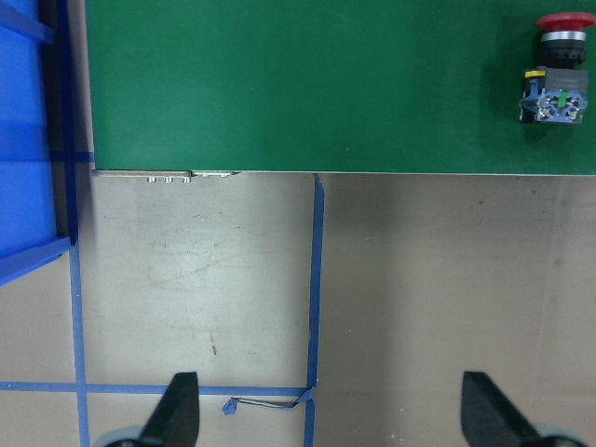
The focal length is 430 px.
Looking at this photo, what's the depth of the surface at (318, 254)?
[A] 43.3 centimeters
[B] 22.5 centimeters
A
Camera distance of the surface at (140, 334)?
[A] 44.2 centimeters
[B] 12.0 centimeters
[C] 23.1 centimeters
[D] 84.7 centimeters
A
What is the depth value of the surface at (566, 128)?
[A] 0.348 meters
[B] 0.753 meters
A
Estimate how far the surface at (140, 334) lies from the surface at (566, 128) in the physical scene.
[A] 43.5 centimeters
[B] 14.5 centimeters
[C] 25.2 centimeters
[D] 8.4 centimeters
A
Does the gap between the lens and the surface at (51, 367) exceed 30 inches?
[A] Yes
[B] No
B
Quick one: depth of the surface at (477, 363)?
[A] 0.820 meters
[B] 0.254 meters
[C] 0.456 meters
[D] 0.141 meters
C
